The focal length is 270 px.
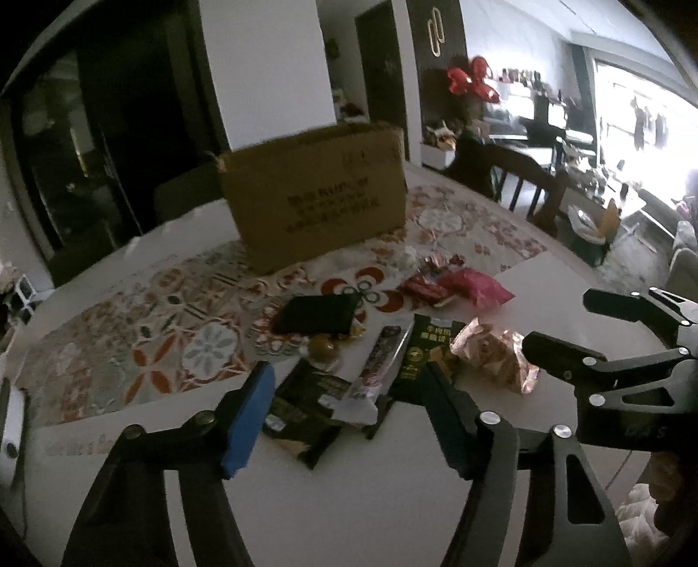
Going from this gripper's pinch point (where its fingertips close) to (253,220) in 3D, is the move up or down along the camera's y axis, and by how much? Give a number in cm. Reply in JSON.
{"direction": "up", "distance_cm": 12.3}

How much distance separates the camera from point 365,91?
2.70 m

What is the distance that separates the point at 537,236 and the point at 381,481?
1.306 ft

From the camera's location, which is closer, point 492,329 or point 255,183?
point 492,329

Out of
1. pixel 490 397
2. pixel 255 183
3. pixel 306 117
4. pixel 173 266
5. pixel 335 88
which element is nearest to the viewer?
pixel 490 397

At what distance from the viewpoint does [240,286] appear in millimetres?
337

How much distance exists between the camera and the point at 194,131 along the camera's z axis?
1.10 m

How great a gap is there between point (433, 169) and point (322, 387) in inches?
98.63

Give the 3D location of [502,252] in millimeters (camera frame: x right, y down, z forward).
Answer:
(213, -60, 318)

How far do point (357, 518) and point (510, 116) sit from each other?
361.9 cm

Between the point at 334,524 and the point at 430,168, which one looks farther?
the point at 430,168

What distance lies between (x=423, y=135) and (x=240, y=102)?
182.2 cm

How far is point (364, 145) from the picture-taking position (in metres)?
0.28

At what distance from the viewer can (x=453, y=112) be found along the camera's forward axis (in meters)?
2.07

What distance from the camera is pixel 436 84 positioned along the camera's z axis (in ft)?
6.07

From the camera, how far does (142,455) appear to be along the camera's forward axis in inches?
2.11

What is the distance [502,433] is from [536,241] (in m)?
0.38

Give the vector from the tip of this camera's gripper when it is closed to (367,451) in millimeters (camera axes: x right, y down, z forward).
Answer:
(16, 78, 42)

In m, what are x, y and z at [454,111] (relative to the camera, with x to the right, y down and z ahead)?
(1.092, -1.861, 2.071)

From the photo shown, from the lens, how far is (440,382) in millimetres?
95

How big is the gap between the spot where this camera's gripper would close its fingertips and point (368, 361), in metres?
0.08

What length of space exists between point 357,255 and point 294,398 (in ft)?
0.68

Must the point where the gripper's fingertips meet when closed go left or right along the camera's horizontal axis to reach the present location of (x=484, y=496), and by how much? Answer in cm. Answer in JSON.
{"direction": "right", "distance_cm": 3.2}

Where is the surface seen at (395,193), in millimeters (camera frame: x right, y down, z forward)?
(67, -139, 340)

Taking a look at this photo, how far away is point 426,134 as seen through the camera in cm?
212.2

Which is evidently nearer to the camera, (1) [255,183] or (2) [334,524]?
(2) [334,524]

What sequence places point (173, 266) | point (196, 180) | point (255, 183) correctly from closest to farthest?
1. point (255, 183)
2. point (173, 266)
3. point (196, 180)
